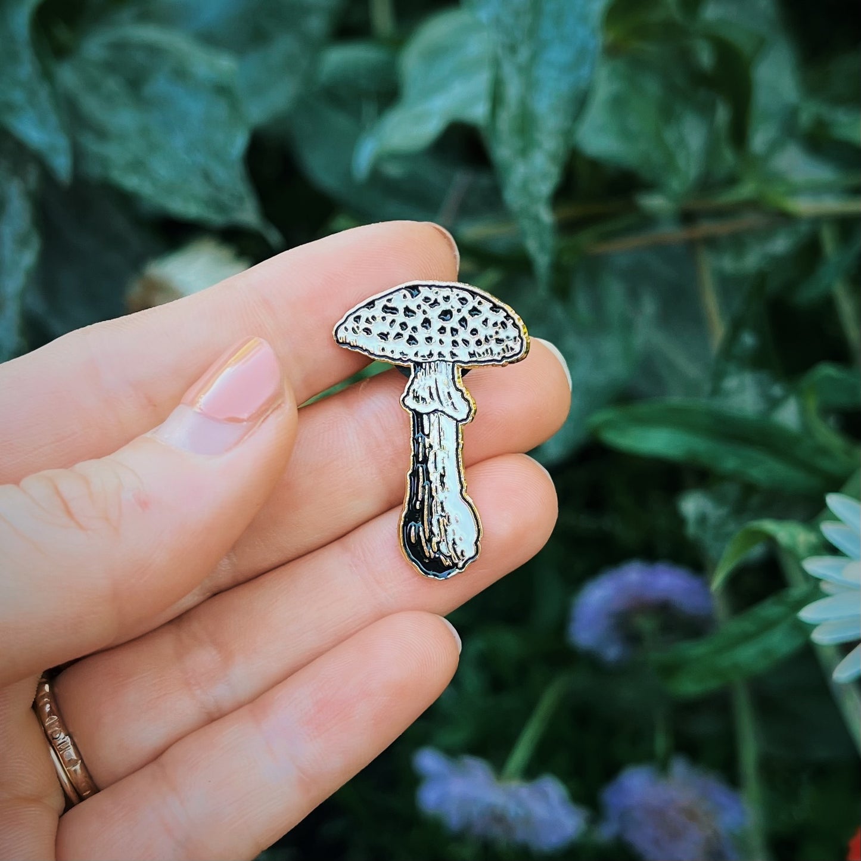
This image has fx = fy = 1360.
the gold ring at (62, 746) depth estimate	0.19 m
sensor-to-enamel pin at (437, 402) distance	0.19 m
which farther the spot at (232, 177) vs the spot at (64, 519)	The spot at (232, 177)
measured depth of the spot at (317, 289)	0.19 m
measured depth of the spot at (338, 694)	0.18 m
